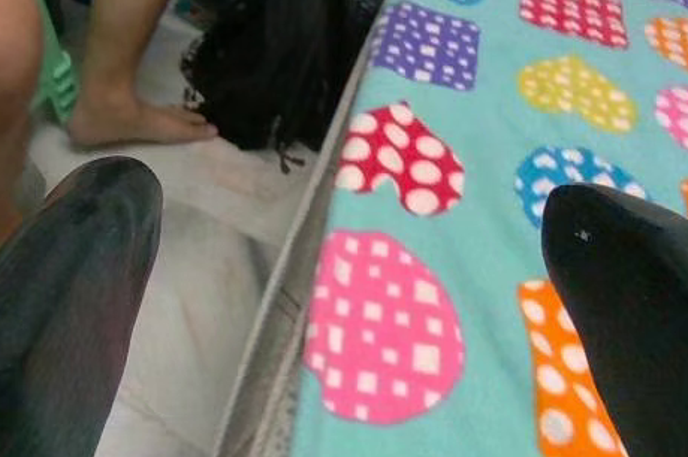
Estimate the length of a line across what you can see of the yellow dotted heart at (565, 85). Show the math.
Real size ≈ 12.1 cm
Edges: (521, 72), (634, 106)
Apparent size = √((634 - 521)² + (106 - 72)²) = 118 px
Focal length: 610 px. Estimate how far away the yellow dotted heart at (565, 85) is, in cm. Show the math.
Depth = focal length · real size / apparent size = 610 · 12.1 / 118 = 62.6 cm
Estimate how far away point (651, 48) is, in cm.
72.7
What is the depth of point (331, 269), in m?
0.424
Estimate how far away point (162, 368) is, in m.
0.804
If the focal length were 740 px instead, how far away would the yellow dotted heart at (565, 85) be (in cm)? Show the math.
Depth = focal length · real size / apparent size = 740 · 12.1 / 118 = 75.9 cm
